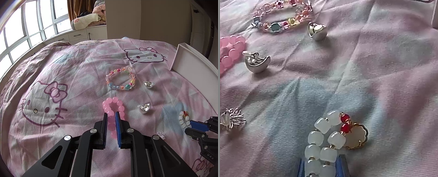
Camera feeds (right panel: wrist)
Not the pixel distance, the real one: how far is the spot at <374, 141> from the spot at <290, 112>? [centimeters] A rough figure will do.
6 cm
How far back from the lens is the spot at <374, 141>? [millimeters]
128 mm
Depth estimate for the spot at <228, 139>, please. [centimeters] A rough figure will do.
14 cm
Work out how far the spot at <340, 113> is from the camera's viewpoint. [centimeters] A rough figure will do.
14 cm
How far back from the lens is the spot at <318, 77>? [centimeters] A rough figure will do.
17 cm
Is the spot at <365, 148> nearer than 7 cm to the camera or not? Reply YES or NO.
NO
